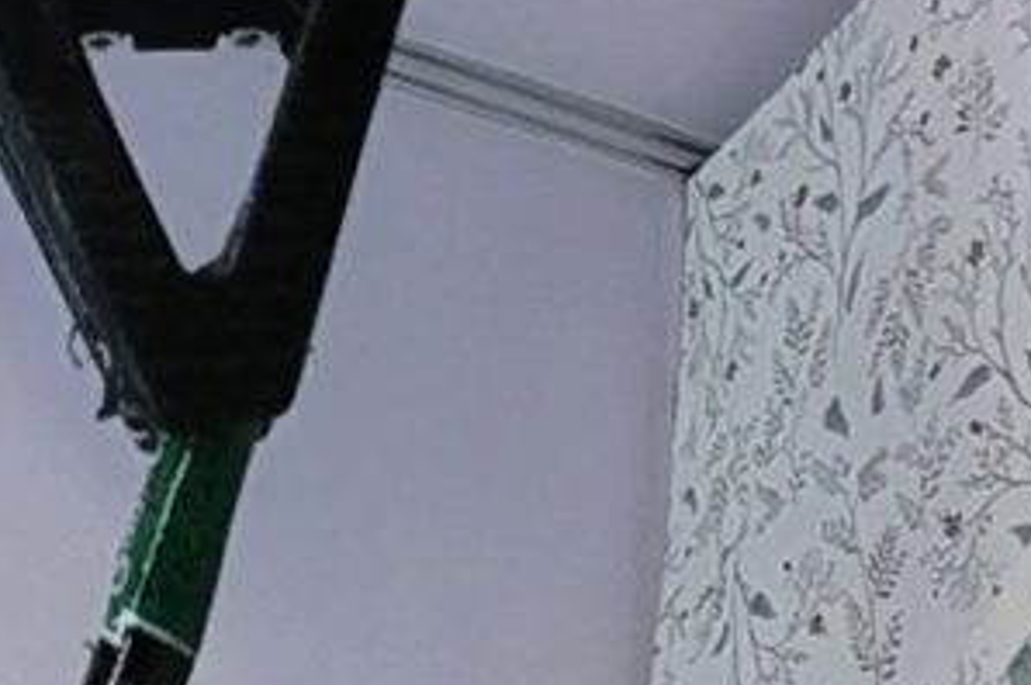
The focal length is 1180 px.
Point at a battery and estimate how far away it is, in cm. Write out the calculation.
Pixel: (164, 582)
Opposite edges: (120, 560), (216, 588)
Span in the image = sqrt((216 - 120)^2 + (588 - 560)^2) = 100 px
True span: about 1.0 cm
Distance from the camera = focal length * true span / span in the image = 1180 * 1.0 / 100 = 11.8 cm
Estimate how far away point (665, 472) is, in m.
0.841
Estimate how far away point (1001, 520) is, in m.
0.467
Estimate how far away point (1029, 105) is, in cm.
52.7
